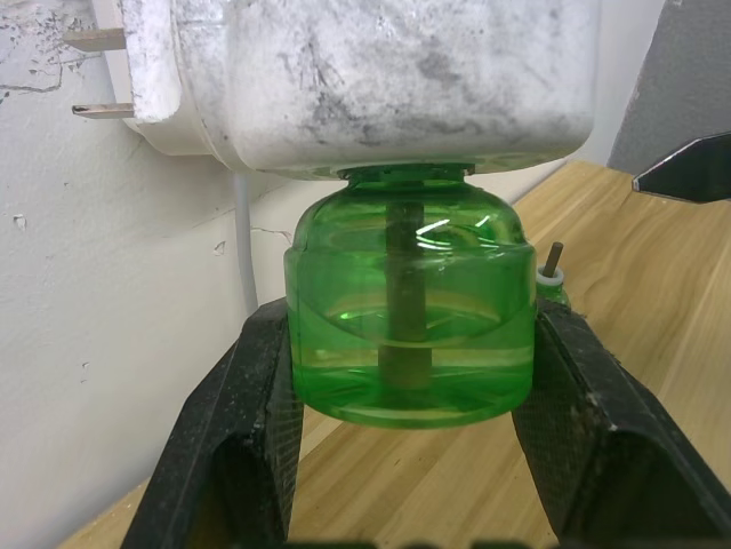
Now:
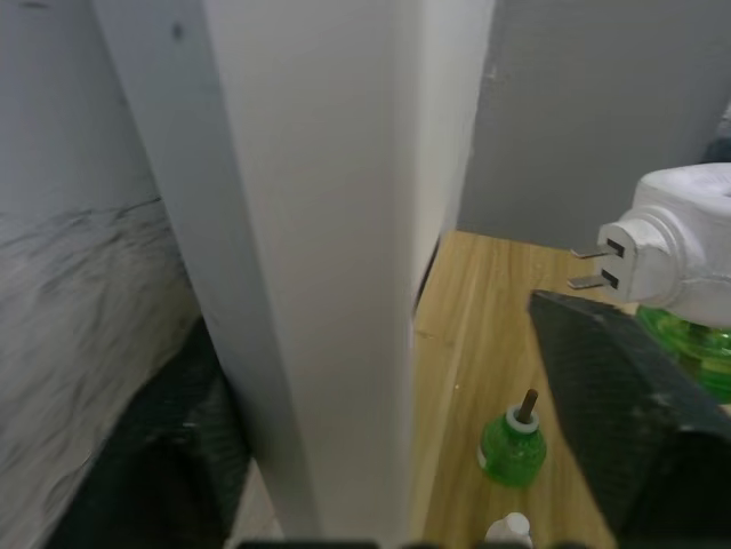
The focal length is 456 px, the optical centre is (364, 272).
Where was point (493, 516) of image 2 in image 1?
hidden
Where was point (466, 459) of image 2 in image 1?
hidden
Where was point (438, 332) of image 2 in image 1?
hidden
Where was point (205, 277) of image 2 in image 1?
out of view
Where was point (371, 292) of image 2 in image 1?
out of view
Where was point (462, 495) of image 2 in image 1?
hidden
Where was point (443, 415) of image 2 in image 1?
hidden
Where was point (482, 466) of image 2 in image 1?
hidden
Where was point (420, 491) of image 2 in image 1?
hidden
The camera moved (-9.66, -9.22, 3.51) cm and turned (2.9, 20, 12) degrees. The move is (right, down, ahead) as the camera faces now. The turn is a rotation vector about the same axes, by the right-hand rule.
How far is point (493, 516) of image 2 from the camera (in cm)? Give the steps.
Same point in image 1: hidden, so can't triangulate
Depth by eye ~ 29.2 cm
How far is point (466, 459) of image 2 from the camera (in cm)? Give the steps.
Same point in image 1: hidden, so can't triangulate
Depth by eye ~ 32.6 cm
